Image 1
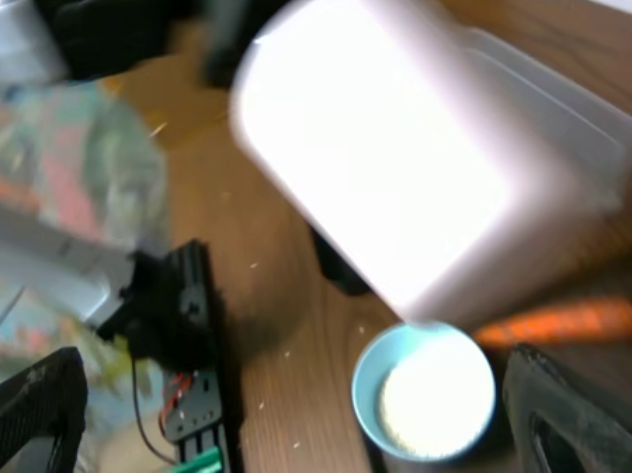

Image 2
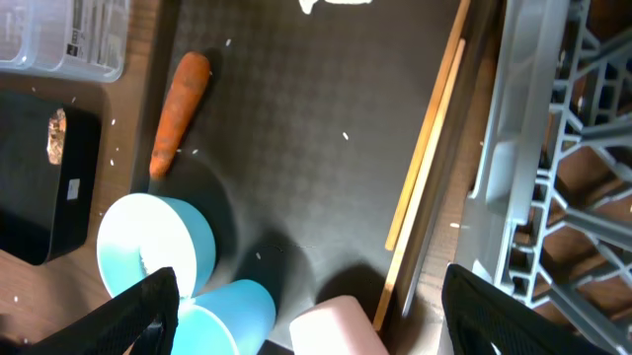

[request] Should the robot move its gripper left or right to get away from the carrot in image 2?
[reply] right
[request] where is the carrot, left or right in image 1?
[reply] right
